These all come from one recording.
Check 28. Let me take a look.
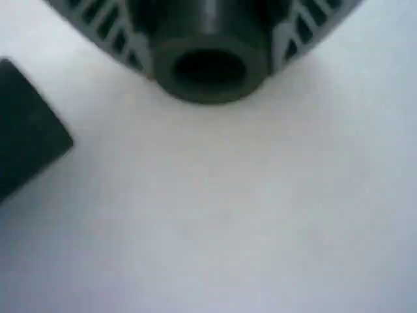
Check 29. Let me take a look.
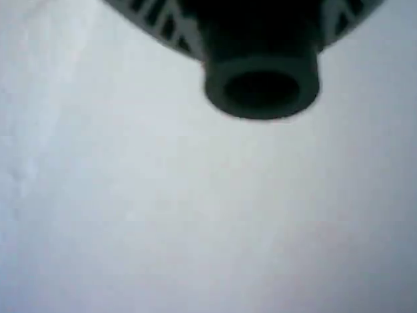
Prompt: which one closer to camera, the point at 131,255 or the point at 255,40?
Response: The point at 255,40

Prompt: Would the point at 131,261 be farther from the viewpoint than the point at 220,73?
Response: Yes

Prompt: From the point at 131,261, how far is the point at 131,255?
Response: 0.5 cm

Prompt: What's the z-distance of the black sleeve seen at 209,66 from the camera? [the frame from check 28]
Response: 9.6 cm

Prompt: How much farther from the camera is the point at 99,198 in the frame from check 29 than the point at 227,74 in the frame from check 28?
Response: 16.6 cm

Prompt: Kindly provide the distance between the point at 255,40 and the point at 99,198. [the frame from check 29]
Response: 23.7 cm

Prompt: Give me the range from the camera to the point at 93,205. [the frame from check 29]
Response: 26.3 cm

